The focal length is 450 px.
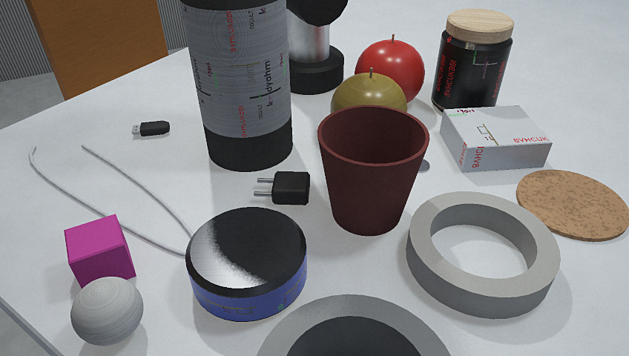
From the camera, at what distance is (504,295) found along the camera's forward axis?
0.295 m

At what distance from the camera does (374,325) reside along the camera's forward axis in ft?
0.844

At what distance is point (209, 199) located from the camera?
0.408m

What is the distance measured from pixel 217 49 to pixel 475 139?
24.7 centimetres

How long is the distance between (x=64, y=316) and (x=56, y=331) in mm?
12

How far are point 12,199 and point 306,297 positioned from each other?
29.0cm

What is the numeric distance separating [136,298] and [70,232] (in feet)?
0.268

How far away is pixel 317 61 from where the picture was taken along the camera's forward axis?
21.64 inches

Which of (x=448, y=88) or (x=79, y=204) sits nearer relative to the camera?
(x=79, y=204)

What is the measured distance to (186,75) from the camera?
0.606 m

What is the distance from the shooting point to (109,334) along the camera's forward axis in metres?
0.274

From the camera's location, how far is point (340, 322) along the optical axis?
0.851 ft

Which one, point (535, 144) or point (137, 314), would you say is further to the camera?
point (535, 144)

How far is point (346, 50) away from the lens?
66.4 centimetres

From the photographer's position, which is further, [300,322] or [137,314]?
[137,314]

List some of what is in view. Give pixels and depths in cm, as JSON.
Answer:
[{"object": "cube", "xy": [99, 251], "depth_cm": 31.2}, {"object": "ball", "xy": [107, 311], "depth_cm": 27.2}, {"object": "box", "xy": [494, 139], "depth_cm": 42.6}]

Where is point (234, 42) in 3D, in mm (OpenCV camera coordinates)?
(-64, -107, 358)

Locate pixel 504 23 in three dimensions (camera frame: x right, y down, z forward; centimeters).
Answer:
(19.3, -15.7, 45.9)
